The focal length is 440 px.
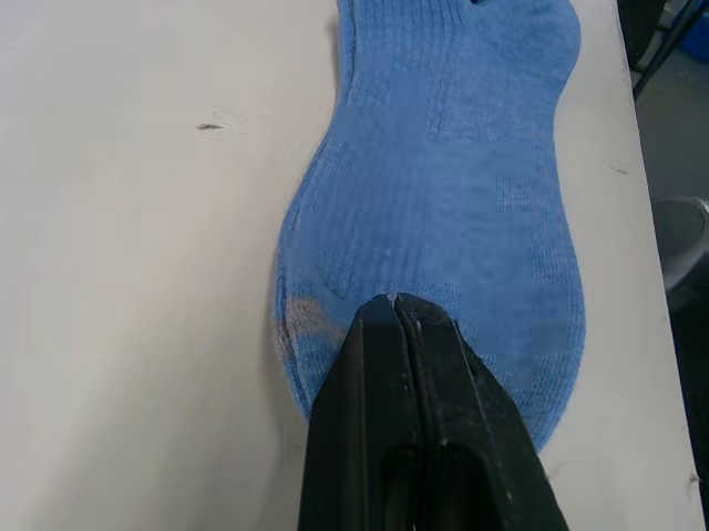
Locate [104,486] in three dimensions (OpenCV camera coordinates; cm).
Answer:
(-5.6, 5.0, 9.7)

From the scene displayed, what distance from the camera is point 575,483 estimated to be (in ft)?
0.338

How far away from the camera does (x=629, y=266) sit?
0.143 meters

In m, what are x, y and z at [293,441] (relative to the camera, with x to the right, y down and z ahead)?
(-0.014, 0.041, 0.100)

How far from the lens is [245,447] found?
10.1 centimetres

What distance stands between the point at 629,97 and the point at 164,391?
0.752 ft

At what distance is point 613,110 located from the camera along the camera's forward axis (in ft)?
0.639

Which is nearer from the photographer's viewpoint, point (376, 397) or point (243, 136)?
point (376, 397)

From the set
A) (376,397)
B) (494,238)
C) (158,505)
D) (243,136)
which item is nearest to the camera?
(376,397)

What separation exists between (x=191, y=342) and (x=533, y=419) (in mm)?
87

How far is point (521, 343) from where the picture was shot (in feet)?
0.345

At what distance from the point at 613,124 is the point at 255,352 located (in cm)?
17.9

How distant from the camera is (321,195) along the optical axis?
4.83 inches

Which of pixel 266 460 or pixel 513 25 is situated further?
pixel 513 25

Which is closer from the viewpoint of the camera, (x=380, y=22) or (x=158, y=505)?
(x=158, y=505)

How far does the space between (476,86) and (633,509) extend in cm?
13.3

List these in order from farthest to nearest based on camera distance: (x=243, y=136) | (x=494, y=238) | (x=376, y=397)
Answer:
(x=243, y=136) > (x=494, y=238) > (x=376, y=397)

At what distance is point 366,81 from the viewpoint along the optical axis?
15.1 centimetres

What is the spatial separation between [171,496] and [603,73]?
24.8 cm

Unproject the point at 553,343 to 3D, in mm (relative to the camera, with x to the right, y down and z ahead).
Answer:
(48, 19, 105)

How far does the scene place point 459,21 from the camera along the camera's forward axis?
0.163 meters

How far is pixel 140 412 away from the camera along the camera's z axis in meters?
0.105
